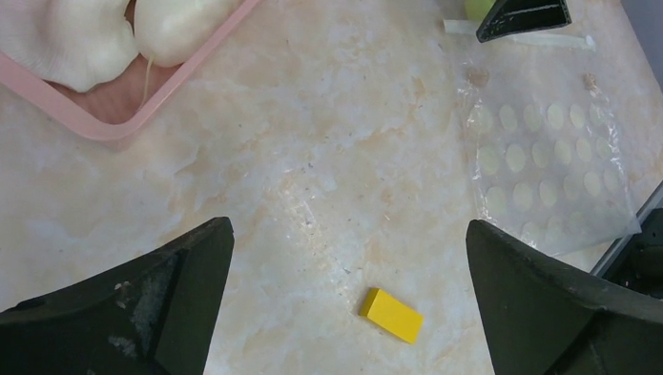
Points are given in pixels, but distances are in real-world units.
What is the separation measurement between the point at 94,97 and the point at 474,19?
368 mm

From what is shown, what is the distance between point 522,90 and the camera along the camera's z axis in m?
0.451

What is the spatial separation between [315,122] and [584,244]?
0.349 metres

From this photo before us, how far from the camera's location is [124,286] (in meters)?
0.087

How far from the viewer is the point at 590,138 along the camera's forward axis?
19.45 inches

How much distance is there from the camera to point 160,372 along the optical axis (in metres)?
0.098

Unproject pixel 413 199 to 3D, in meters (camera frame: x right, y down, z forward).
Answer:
(0.073, 0.011, 0.365)

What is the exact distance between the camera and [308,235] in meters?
0.318

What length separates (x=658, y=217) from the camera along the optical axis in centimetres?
52.1

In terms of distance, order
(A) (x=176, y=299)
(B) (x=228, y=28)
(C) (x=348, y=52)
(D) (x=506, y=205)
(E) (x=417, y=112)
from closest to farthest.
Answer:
(A) (x=176, y=299) < (B) (x=228, y=28) < (C) (x=348, y=52) < (E) (x=417, y=112) < (D) (x=506, y=205)

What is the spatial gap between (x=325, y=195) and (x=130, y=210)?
0.139m

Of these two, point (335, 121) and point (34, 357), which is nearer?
point (34, 357)

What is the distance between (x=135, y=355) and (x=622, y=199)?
0.586 meters

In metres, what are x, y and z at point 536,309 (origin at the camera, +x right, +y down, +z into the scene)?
(0.046, 0.028, 0.092)

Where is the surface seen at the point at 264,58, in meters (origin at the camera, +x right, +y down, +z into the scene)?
(-0.052, -0.101, 0.321)

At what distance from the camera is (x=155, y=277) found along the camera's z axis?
3.74 inches

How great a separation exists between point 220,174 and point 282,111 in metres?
0.070

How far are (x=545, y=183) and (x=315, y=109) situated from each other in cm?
27.8

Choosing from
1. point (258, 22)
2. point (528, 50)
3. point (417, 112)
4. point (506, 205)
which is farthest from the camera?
point (528, 50)

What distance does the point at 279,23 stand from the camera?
0.332 metres

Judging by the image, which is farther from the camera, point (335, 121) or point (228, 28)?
point (335, 121)

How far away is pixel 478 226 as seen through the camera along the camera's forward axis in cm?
13.5

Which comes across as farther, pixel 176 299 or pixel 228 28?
pixel 228 28
